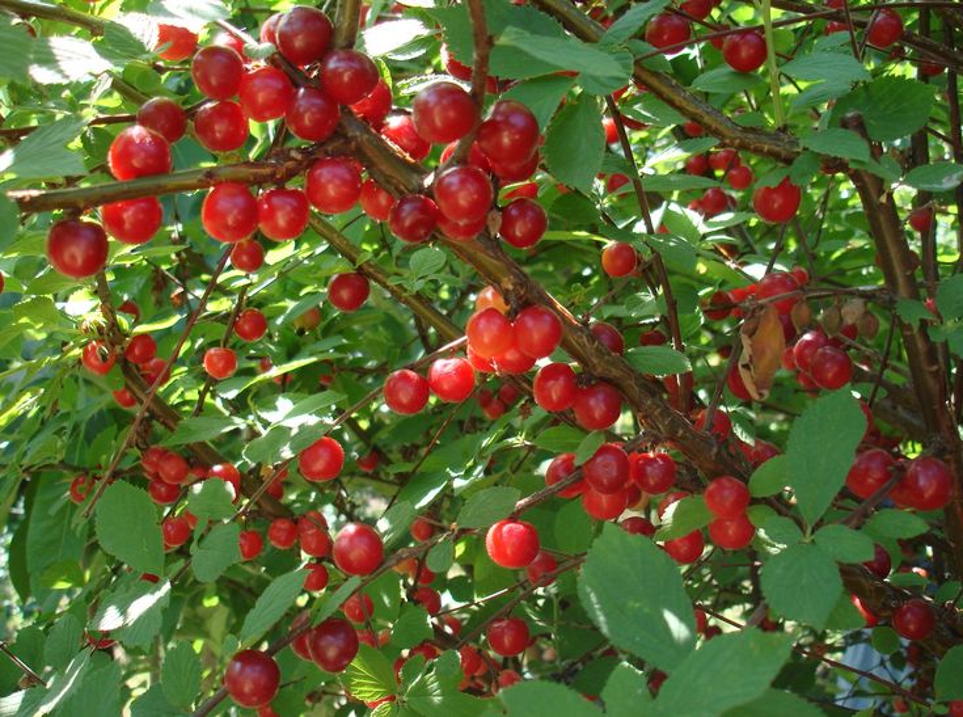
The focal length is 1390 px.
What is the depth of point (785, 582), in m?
0.33
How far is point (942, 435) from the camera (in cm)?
42.6
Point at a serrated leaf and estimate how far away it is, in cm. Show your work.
Location: (130, 527)
Endpoints: (110, 485), (155, 574)
Apparent span = √((155 - 110)² + (574 - 485)²) = 100 px
Actual span ≈ 2.9 cm
Depth = focal length × actual span / apparent span = 1390 × 2.9 / 100 = 40.3 cm
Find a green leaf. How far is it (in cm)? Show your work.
Location: (637, 598)
Endpoints: (598, 538), (680, 662)
Apparent span = √((680 - 598)² + (662 - 538)²) = 149 px
Actual span ≈ 3.3 cm
Depth = focal length × actual span / apparent span = 1390 × 3.3 / 149 = 30.8 cm
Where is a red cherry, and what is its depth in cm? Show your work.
Location: (443, 113)
Endpoints: (413, 117), (477, 109)
Apparent span = √((477 - 413)² + (117 - 109)²) = 64 px
Actual span ≈ 1.6 cm
Depth = focal length × actual span / apparent span = 1390 × 1.6 / 64 = 34.8 cm
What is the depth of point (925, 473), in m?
0.40
